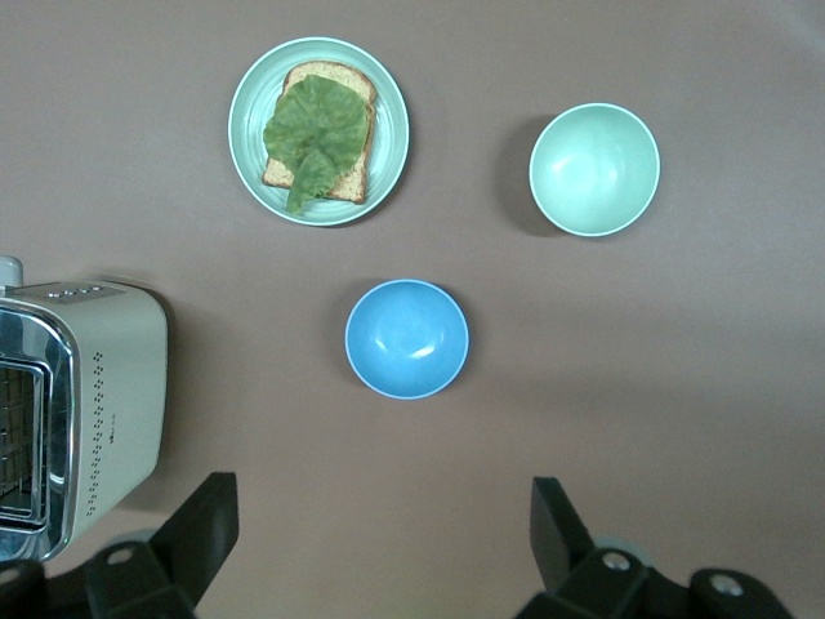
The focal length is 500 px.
Input: whats the distance gripper tips -> the blue bowl at column 407, row 334
(Unit: centimeters) Tell me briefly.
Output: About 43.1 cm.
